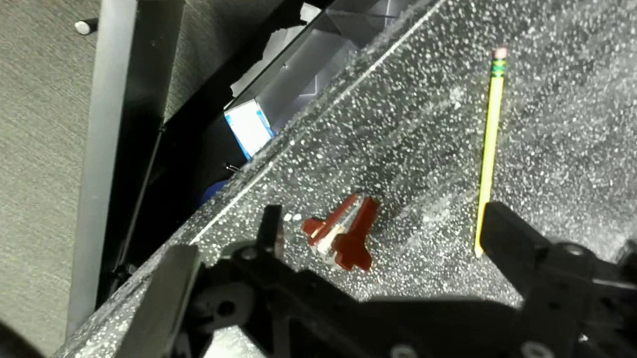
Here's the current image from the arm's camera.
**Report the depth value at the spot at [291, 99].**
The z-distance from the camera to the spot at [291, 99] is 55.2 centimeters.

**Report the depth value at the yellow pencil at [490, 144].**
The z-distance from the camera to the yellow pencil at [490, 144] is 31.3 centimeters.

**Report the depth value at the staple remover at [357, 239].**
The z-distance from the camera to the staple remover at [357, 239] is 25.7 centimeters.

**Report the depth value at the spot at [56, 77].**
The z-distance from the camera to the spot at [56, 77] is 92.0 centimeters.

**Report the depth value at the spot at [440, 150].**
The z-distance from the camera to the spot at [440, 150] is 30.2 centimeters.

